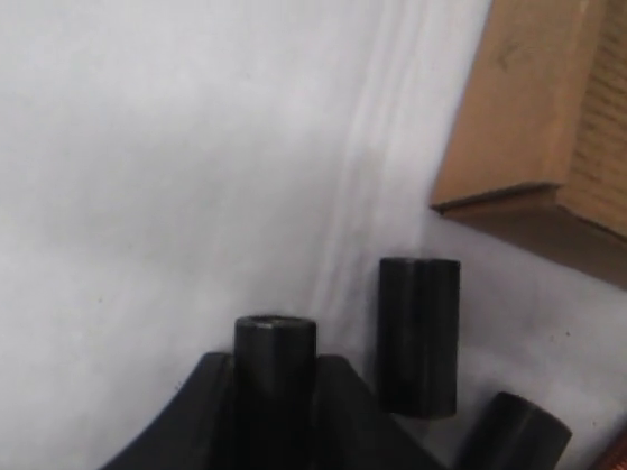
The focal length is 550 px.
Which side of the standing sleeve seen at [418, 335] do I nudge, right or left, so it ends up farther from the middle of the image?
Left
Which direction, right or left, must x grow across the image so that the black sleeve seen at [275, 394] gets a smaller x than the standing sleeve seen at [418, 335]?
Right
